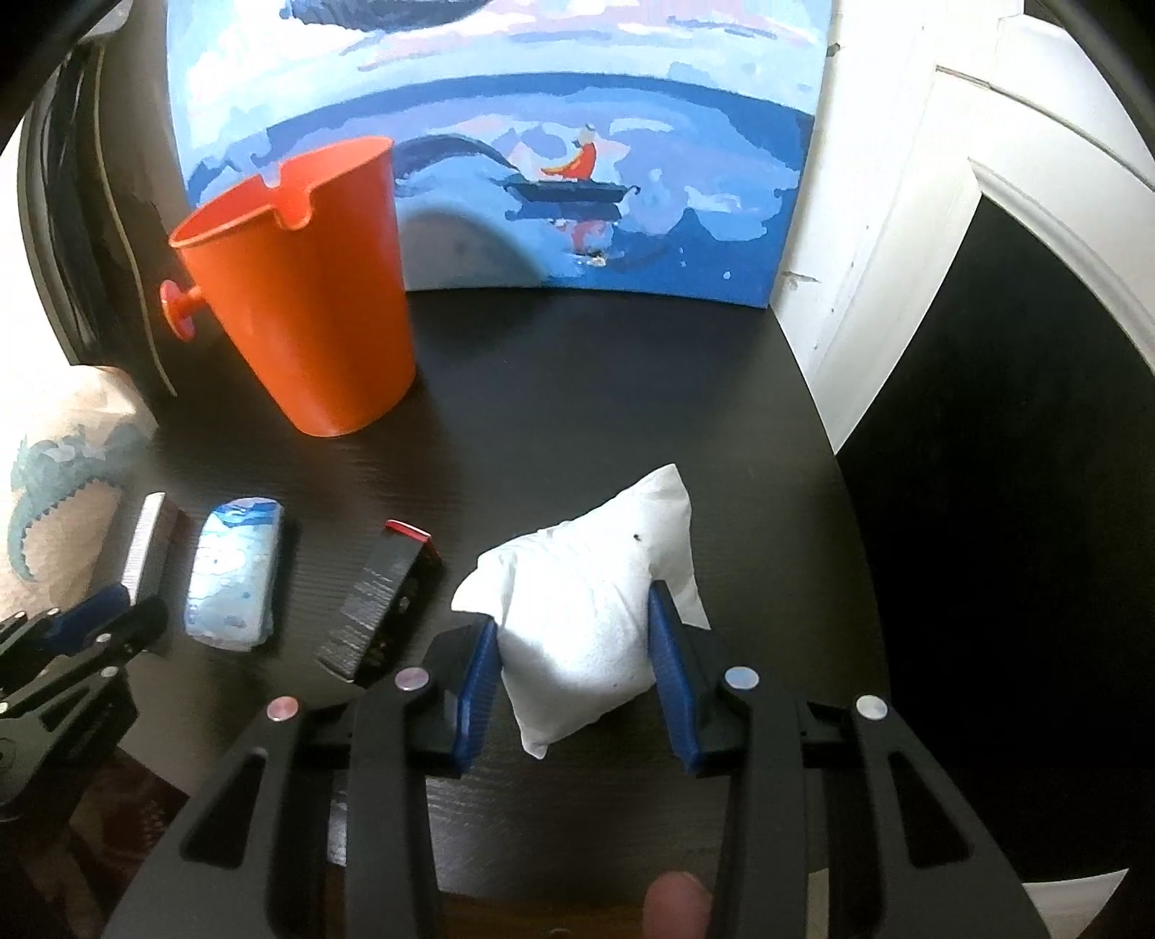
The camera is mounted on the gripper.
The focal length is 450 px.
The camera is 184 millimeters above the table.
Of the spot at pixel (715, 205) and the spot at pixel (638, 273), the spot at pixel (638, 273) is lower.
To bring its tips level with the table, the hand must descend 56 millimeters.
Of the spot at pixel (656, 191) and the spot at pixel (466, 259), the spot at pixel (656, 191) is higher.
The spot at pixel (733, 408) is 0 millimeters above the table.
